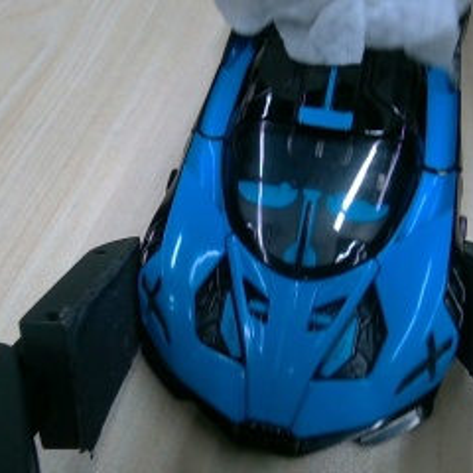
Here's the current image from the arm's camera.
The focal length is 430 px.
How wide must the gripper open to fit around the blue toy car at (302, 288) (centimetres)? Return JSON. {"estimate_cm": 5.9}
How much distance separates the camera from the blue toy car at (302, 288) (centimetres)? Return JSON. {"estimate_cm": 7.6}
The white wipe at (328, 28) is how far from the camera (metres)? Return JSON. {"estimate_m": 0.085}
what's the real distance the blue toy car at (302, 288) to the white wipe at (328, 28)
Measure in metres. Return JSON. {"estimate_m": 0.052}
